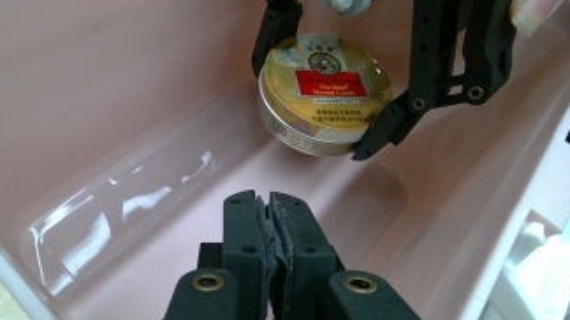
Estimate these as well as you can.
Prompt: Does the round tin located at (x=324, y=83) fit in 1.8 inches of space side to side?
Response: no

